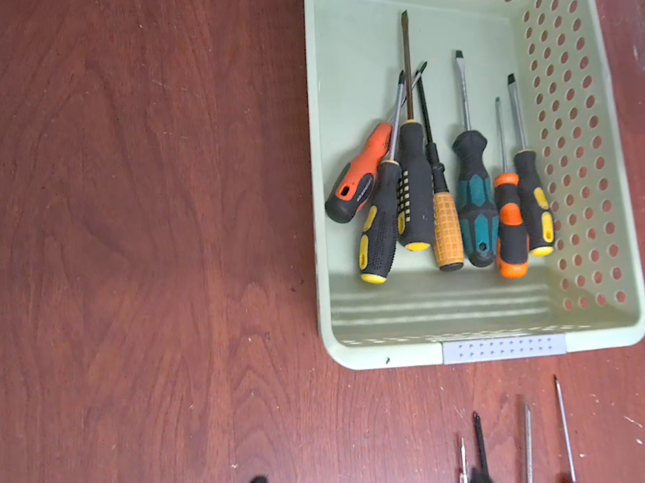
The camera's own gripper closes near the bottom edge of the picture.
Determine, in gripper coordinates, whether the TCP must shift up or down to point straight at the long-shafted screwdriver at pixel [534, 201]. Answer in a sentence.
Move the gripper down.
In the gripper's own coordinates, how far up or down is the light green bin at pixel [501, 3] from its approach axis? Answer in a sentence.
It's 4.3 inches up in the gripper's frame.
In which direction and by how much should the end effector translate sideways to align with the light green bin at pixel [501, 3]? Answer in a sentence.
It comes to 4.6 inches to the right.
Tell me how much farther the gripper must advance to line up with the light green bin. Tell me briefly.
About 14.4 inches, forward only.
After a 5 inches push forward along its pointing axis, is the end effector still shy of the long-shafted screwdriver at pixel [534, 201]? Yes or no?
Yes
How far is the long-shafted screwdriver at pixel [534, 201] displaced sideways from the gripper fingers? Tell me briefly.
5.1 inches to the right, roughly.
